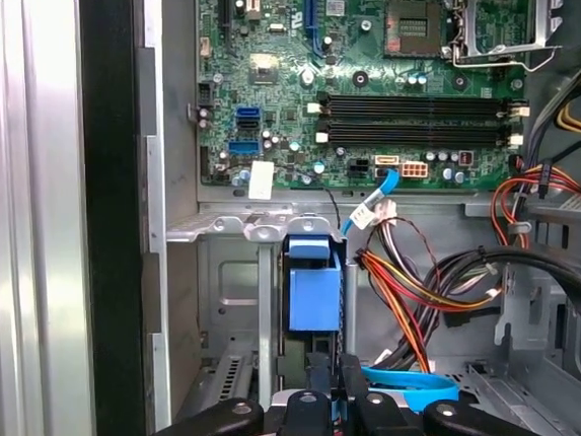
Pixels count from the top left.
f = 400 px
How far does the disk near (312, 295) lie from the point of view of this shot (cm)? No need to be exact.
17 cm
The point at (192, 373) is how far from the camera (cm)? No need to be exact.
28 cm
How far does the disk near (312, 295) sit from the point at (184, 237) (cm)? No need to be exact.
6 cm
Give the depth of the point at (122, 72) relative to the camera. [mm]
145 mm
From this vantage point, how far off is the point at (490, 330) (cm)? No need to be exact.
33 cm
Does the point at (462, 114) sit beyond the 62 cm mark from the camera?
No
